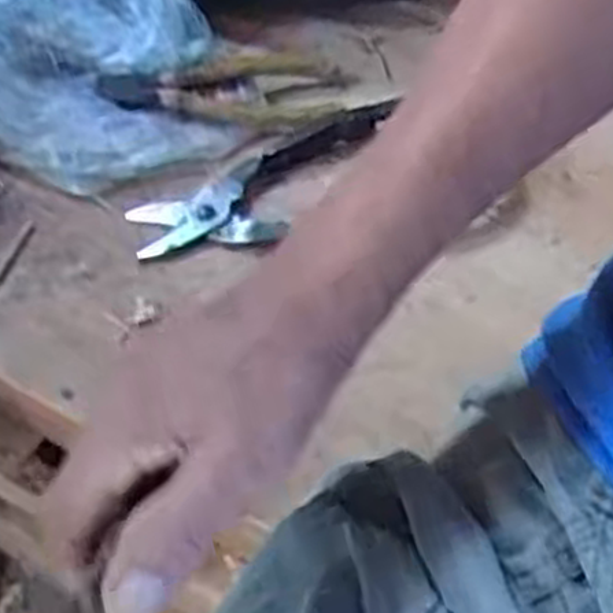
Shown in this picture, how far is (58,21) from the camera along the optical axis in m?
0.644

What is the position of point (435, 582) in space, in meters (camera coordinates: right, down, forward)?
(0.043, 0.091, 0.361)

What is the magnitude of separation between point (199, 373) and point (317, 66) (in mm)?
385

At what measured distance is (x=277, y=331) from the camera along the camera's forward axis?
0.326 m

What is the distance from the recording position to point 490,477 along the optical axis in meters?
0.383

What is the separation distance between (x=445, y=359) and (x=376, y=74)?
21.5cm

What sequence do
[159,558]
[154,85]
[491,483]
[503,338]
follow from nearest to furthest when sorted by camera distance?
[159,558] < [491,483] < [503,338] < [154,85]

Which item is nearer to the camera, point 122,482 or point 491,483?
point 122,482

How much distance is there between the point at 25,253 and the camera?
0.605 metres

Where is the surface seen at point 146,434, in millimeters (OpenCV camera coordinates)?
(-48, 38, 330)

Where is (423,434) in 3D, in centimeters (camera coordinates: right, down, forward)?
(5.9, 6.3, 53.5)

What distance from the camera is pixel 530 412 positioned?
39.5 cm

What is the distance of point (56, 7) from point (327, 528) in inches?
15.66

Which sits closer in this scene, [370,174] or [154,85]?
[370,174]

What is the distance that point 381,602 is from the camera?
357 millimetres

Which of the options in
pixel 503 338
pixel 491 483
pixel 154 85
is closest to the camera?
pixel 491 483

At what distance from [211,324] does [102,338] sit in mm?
237

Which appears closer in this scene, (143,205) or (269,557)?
(269,557)

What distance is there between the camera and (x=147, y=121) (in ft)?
2.059

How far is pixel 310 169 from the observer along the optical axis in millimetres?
631

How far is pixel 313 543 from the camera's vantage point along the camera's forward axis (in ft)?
1.301

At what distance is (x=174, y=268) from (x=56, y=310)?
0.066 metres

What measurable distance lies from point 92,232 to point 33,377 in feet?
0.300
